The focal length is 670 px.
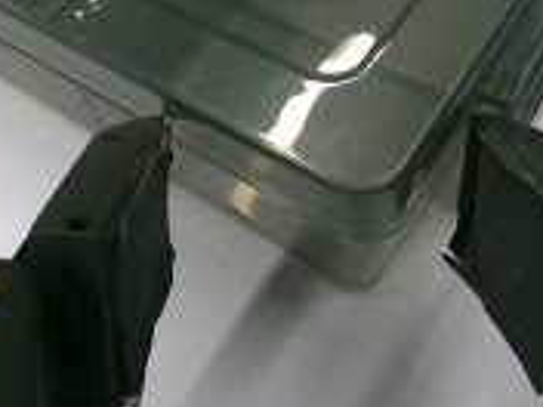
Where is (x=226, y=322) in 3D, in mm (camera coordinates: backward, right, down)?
(-129, -9, 22)

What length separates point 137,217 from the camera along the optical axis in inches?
3.15

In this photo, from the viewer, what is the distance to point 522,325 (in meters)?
0.083

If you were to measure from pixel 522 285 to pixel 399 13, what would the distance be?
39 mm

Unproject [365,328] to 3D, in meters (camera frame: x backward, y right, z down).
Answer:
(-0.125, 0.017, 0.023)

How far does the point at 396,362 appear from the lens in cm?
12.1

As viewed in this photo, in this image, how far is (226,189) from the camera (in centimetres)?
11.1

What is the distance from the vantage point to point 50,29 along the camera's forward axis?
0.327ft

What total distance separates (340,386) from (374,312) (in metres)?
0.015

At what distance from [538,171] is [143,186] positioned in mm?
48

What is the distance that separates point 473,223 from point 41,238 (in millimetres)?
57

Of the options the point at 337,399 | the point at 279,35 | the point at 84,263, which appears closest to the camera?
the point at 84,263

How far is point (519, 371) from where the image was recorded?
0.388ft

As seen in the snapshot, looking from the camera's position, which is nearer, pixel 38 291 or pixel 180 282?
pixel 38 291

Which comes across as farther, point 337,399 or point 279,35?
point 337,399

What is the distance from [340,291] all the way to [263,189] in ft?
0.143

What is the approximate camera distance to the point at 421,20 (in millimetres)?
90

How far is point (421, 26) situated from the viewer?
90mm

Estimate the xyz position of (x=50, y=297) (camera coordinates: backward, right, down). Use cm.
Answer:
(-7.2, -2.4, 1.0)

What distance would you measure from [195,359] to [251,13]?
6.5 centimetres

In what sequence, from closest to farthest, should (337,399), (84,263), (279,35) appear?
(84,263)
(279,35)
(337,399)

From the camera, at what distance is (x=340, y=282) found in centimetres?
12.8

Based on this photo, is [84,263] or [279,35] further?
[279,35]
